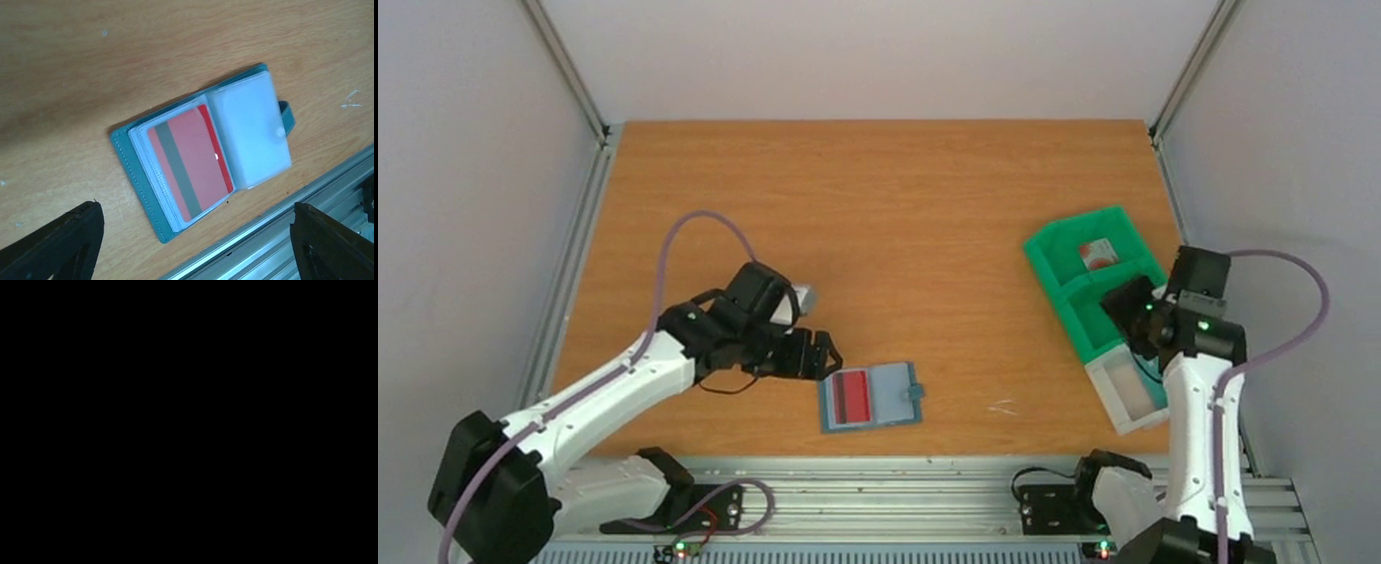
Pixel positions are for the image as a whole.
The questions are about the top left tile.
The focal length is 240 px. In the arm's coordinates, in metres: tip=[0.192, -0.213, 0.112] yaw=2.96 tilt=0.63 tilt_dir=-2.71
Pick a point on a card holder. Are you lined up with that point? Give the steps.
Card holder: pixel (127, 157)
Going straight down, the gripper lands at: (132, 163)
Offset right in the image ~ -0.004 m
Offset up in the image ~ 0.005 m
Image right, in the arm's axes = (cos(yaw), sin(yaw)) = (cos(2.96), sin(2.96)) = (-0.984, 0.181)
Image up, in the arm's axes = (-sin(yaw), cos(yaw)) = (-0.181, -0.984)
Move = offset right * image right + offset up * image up = -0.004 * (-0.984, 0.181) + 0.005 * (-0.181, -0.984) = (0.003, -0.006) m
Target = tip + move = (0.192, -0.213) + (0.003, -0.006) = (0.195, -0.219) m
Distance to move = sqrt(0.003**2 + (-0.006)**2) = 0.007 m
Lined up (within 0.02 m)? 0.007 < 0.02, so yes
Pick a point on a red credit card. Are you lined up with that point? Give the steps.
Red credit card: pixel (187, 166)
Going straight down, the gripper lands at: (132, 163)
Offset right in the image ~ 0.044 m
Offset up in the image ~ -0.006 m
Image right, in the arm's axes = (cos(yaw), sin(yaw)) = (cos(2.96), sin(2.96)) = (-0.984, 0.181)
Image up, in the arm's axes = (-sin(yaw), cos(yaw)) = (-0.181, -0.984)
Move = offset right * image right + offset up * image up = 0.044 * (-0.984, 0.181) + (-0.006) * (-0.181, -0.984) = (-0.042, 0.014) m
Target = tip + move = (0.192, -0.213) + (-0.042, 0.014) = (0.150, -0.199) m
Distance to move = sqrt((-0.042)**2 + 0.014**2) = 0.044 m
Lined up (within 0.02 m)? 0.044 >= 0.02, so no
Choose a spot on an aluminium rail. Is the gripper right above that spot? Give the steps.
Aluminium rail: pixel (321, 187)
Going straight down, the gripper lands at: (132, 163)
Offset right in the image ~ 0.241 m
Offset up in the image ~ -0.060 m
Image right, in the arm's axes = (cos(yaw), sin(yaw)) = (cos(2.96), sin(2.96)) = (-0.984, 0.181)
Image up, in the arm's axes = (-sin(yaw), cos(yaw)) = (-0.181, -0.984)
Move = offset right * image right + offset up * image up = 0.241 * (-0.984, 0.181) + (-0.060) * (-0.181, -0.984) = (-0.226, 0.103) m
Target = tip + move = (0.192, -0.213) + (-0.226, 0.103) = (-0.034, -0.110) m
Distance to move = sqrt((-0.226)**2 + 0.103**2) = 0.248 m
Lined up (within 0.02 m)? 0.248 >= 0.02, so no
